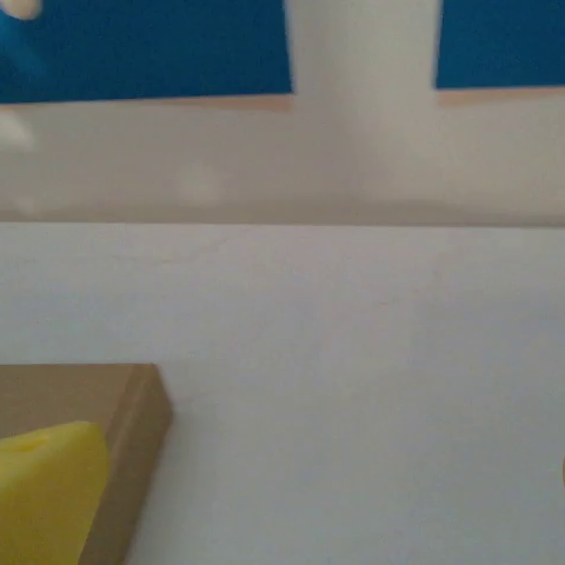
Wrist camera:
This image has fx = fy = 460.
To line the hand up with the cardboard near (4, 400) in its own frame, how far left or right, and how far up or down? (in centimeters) Shift 18.8 centimeters left and 10.5 centimeters down.
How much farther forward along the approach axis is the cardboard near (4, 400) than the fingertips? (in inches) About 5.2 inches.
